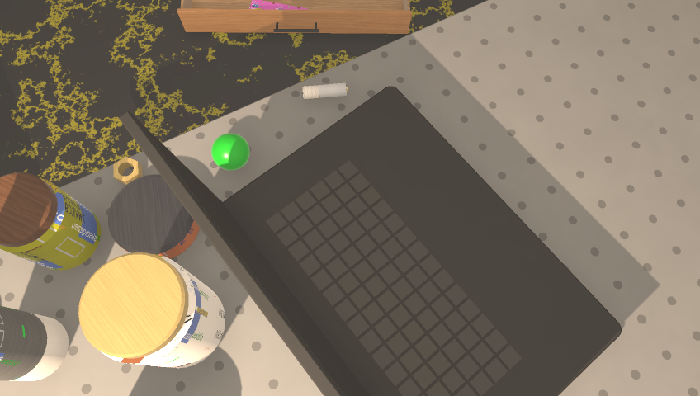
From the camera, the laptop at 396,264 is more distant than the jar at 150,313 by fifteen centimetres.
The nut at 125,165 appears at a camera distance of fifty-six centimetres.
The distance from the camera to the point at 82,226 comes out to fifty centimetres.
Relative to the camera, the point at 175,311 sits at a depth of thirty-eight centimetres.
From where the picture was taken, the point at 411,150 is about fifty-seven centimetres away.
The 3D distance between the jar at 150,313 and the nut at 125,165 comes to twenty-four centimetres.
Along the camera's viewing axis, the point at 503,301 is fifty-two centimetres out.
